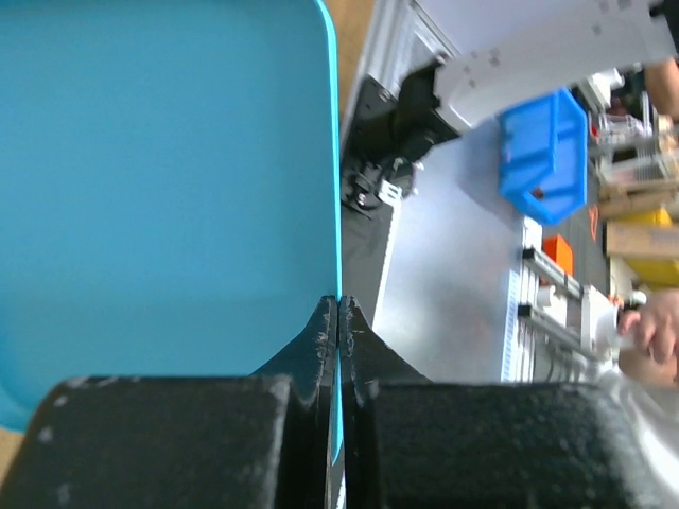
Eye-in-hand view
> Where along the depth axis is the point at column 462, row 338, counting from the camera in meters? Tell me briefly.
0.668 meters or so.
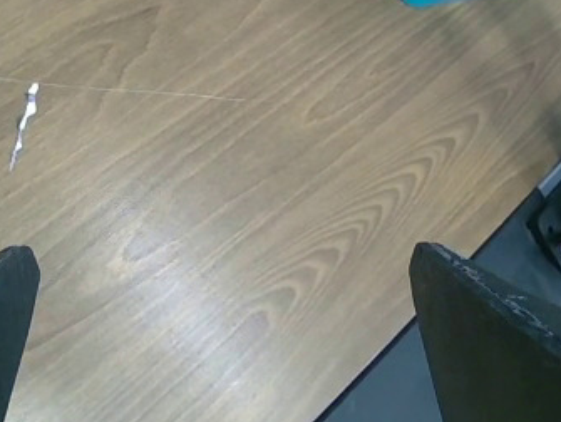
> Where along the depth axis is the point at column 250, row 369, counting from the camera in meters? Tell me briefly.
0.364 meters or so.
